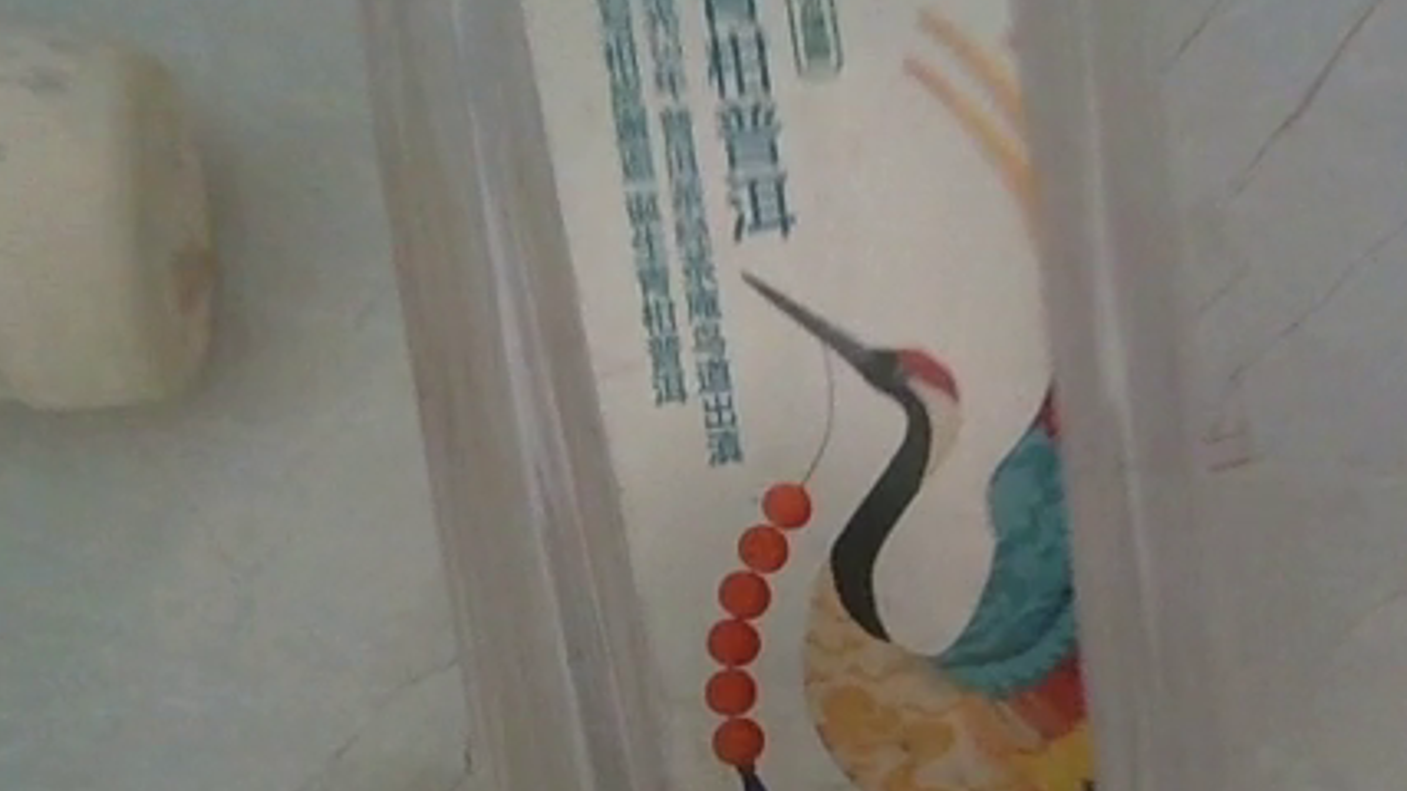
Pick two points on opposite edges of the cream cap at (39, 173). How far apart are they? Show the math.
Physical size ≈ 3.1 cm
Opposite edges: (39, 31), (39, 407)
Apparent size = 407 - 31 = 376 px
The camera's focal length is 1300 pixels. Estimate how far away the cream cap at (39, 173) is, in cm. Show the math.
Distance from the camera = focal length × physical size / apparent size = 1300 × 3.1 / 376 = 10.7 cm
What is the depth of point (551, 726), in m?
0.133
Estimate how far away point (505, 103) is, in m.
0.080
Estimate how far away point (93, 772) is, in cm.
12.8
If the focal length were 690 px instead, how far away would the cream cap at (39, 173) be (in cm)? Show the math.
Distance from the camera = focal length × physical size / apparent size = 690 × 3.1 / 376 = 5.7 cm
